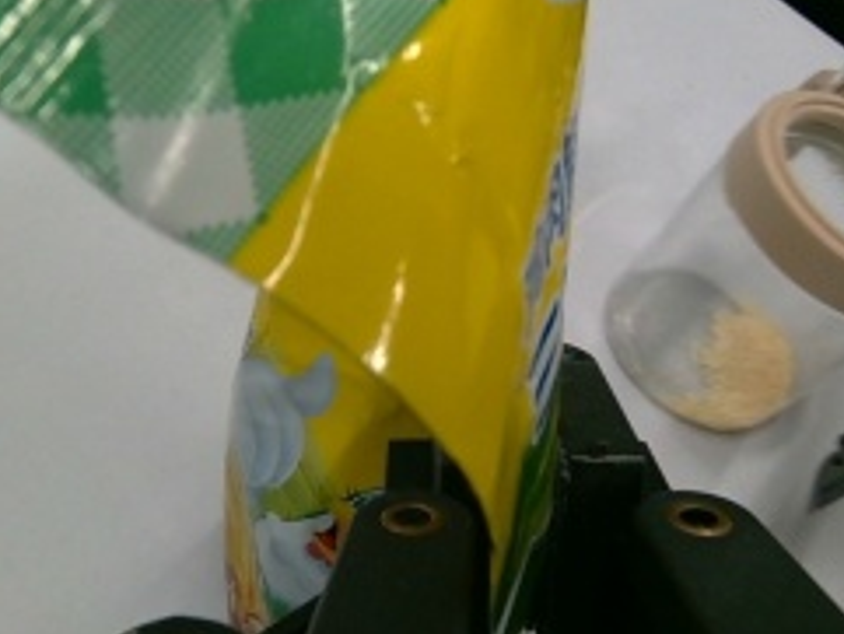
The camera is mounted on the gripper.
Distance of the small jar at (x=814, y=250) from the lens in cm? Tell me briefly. It's about 20.6 cm away.
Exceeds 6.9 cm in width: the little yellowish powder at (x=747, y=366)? no
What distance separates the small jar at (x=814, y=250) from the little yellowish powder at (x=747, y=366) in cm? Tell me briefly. approx 5.1 cm
